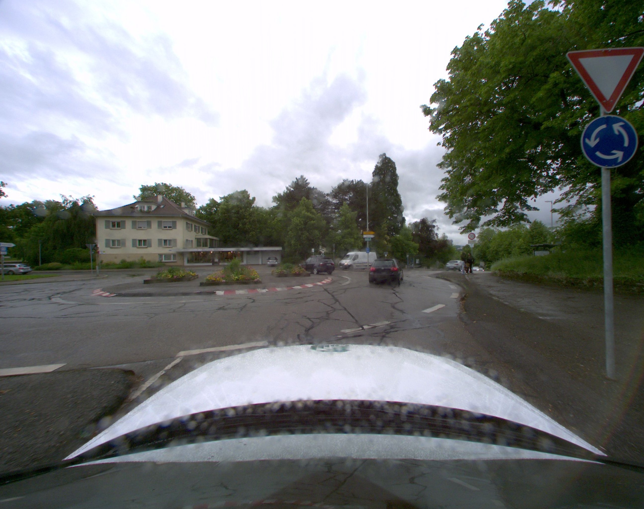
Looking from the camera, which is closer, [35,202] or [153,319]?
[153,319]

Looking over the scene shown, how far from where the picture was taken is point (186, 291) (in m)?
10.5

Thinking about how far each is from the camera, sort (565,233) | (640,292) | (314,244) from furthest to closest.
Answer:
(314,244)
(565,233)
(640,292)

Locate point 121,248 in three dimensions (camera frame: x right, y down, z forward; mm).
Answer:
(-35179, -794, 41399)

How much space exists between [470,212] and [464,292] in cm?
570

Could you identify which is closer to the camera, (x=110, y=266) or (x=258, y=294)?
(x=258, y=294)

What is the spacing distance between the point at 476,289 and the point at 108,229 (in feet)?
176

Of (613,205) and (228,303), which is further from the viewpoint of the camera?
(613,205)

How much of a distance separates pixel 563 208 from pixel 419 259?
39.1 meters

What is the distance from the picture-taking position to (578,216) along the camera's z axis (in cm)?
1574

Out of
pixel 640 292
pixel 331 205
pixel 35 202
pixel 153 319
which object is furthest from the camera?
pixel 35 202

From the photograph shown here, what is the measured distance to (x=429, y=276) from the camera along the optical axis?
684 inches

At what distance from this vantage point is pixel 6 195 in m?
51.7

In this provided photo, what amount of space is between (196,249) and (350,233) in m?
26.9

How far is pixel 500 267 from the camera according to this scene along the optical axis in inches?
583

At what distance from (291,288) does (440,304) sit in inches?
276

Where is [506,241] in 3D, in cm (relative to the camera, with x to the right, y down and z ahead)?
(5689, -345, 7615)

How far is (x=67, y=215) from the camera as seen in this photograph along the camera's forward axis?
4063 centimetres

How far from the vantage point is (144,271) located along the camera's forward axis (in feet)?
116

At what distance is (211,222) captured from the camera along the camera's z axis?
6024 cm

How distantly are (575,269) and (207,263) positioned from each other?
4642cm

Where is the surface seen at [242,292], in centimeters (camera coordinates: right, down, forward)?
(-377, 173, 1082)

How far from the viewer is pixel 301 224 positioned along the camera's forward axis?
1428 inches
